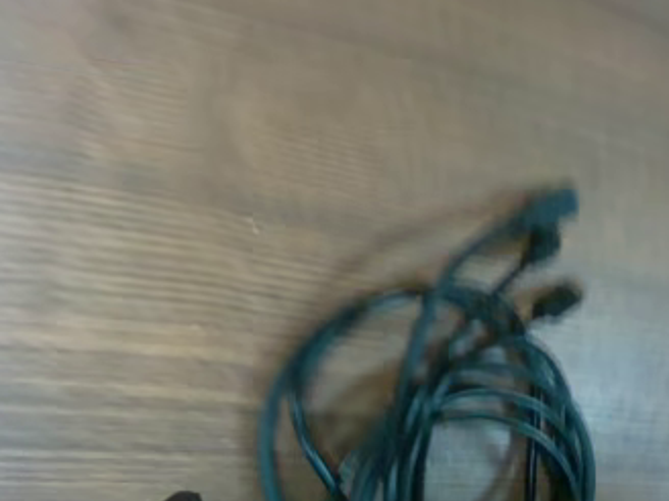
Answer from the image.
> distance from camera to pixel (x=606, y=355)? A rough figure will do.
232 millimeters.
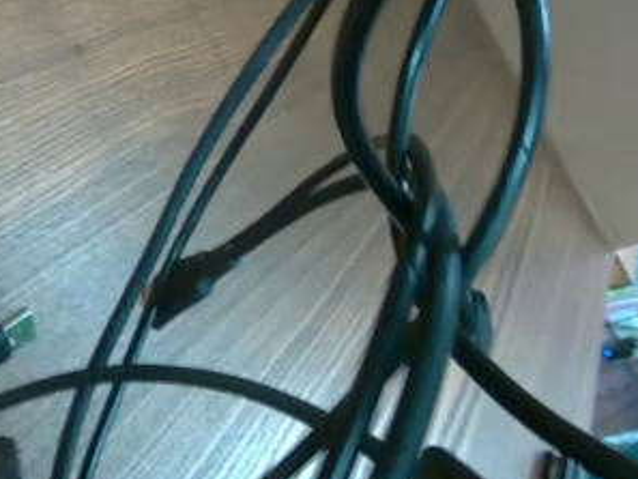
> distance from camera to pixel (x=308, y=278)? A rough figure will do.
380 millimeters.
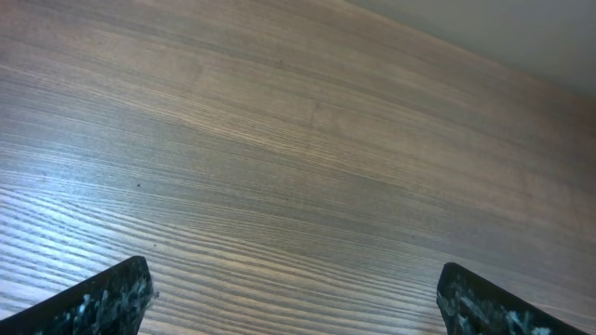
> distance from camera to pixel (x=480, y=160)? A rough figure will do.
488 millimeters.
